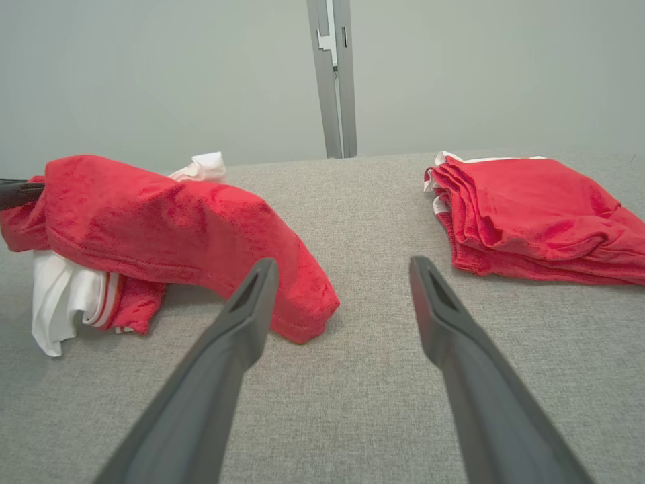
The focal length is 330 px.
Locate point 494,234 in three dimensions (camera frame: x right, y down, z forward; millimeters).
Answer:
(127, -6, 241)

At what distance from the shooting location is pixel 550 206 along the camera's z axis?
0.287 m

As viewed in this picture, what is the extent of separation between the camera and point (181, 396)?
2.50 inches

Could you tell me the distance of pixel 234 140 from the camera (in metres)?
0.794

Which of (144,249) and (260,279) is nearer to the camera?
(260,279)

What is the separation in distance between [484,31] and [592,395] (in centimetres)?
67.5

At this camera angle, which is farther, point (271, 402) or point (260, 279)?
point (271, 402)

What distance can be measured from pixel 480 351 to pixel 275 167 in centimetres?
45.3

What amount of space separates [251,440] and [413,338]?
12.2 centimetres

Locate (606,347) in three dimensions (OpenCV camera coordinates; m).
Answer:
(0.188, 0.070, 0.209)

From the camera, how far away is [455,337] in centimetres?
7.6

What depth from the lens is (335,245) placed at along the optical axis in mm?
311

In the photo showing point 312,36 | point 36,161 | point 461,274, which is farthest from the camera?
point 36,161

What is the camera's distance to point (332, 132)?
2.519 feet

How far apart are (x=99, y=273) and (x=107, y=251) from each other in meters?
0.024

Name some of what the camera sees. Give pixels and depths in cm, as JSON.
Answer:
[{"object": "plain pale wall", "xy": [103, 66], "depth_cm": 70.9}, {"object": "grey metal post", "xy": [335, 81], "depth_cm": 70.2}]

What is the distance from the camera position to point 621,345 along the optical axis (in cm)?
20.9

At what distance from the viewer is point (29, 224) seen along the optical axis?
247mm
